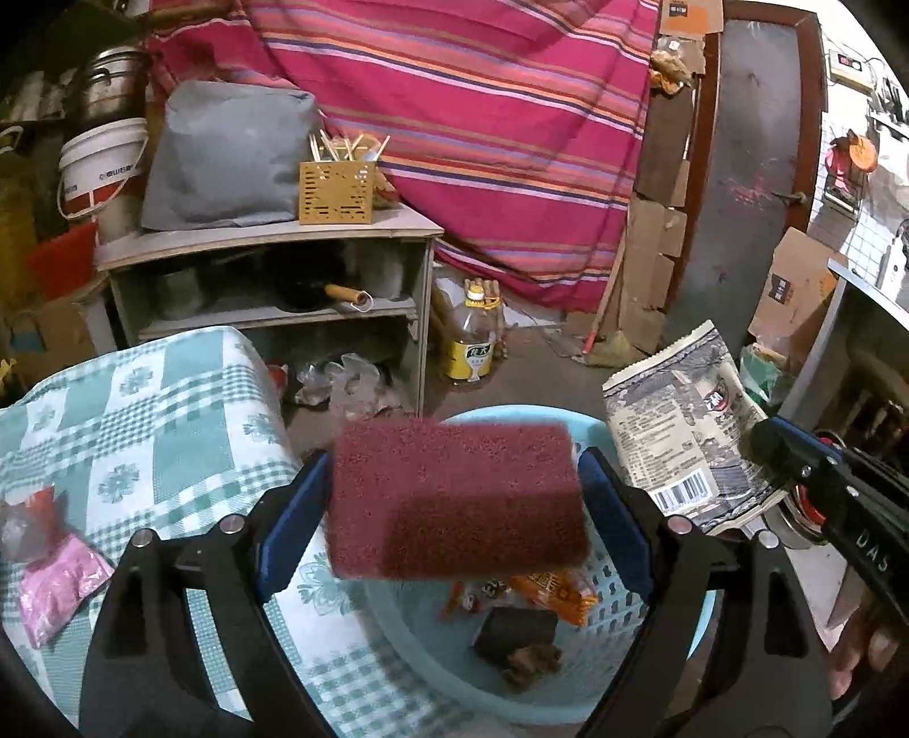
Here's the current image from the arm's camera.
the bottle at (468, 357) is the destination; in depth from the camera, the light blue plastic basket at (437, 649) goes farther
Vertical direction of the bottle from the striped pink cloth at (512, 108) in the frame: down
toward the light blue plastic basket at (437, 649), the camera-relative depth direction for the striped pink cloth at (512, 108): closer
The way the striped pink cloth at (512, 108) must go, vertically in the frame, to land at the light blue plastic basket at (437, 649) is down.
